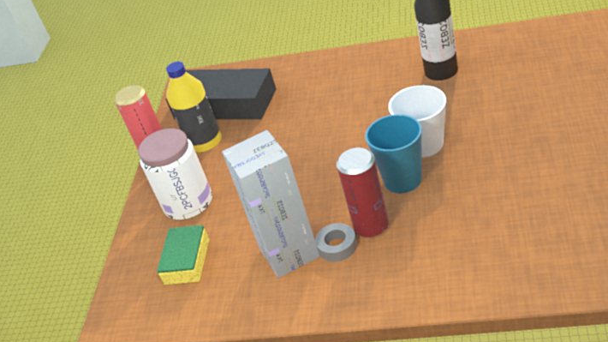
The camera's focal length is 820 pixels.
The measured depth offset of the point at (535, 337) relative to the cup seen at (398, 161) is seventy-nine centimetres.
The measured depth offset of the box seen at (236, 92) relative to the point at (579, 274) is forty centimetres.
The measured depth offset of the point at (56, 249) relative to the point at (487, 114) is one hundred twenty-nine centimetres.
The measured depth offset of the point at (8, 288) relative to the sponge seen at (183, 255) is one hundred thirty-four centimetres.
